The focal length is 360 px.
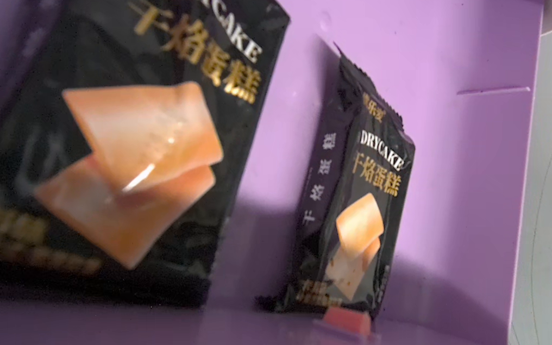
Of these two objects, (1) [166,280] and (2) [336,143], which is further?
(2) [336,143]

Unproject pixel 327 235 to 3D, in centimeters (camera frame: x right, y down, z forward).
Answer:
(1.8, 2.0, 12.5)

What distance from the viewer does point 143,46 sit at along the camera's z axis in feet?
0.27

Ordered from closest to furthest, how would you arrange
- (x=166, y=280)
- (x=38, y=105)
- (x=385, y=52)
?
(x=38, y=105), (x=166, y=280), (x=385, y=52)

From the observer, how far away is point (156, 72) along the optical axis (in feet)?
0.28

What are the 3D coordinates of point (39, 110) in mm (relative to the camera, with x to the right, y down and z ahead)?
(-40, -10, 73)

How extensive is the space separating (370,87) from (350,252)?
0.06 metres

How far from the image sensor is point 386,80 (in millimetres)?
161

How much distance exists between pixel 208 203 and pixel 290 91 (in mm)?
51

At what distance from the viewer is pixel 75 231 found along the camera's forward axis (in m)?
0.08

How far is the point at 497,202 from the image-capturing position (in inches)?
6.42

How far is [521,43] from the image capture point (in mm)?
172

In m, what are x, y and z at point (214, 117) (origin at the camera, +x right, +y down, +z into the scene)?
(-0.014, -0.013, 0.095)

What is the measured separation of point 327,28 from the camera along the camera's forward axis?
0.14 m

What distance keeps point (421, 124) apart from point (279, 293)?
11.0cm

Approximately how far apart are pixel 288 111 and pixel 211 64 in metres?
0.04

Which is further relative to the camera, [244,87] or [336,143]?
[336,143]

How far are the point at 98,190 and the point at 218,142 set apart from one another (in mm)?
28

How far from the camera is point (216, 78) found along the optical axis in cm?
9.5

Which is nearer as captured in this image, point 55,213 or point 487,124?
point 55,213

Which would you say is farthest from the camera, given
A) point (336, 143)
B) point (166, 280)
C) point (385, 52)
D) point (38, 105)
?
point (385, 52)

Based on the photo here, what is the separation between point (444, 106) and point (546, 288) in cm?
51.8

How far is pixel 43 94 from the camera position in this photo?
7.3cm
